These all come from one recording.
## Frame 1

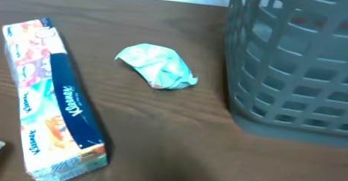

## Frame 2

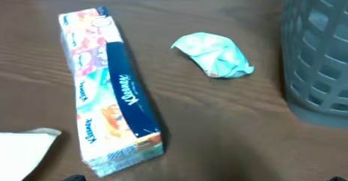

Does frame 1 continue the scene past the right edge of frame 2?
yes

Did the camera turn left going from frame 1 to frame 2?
yes

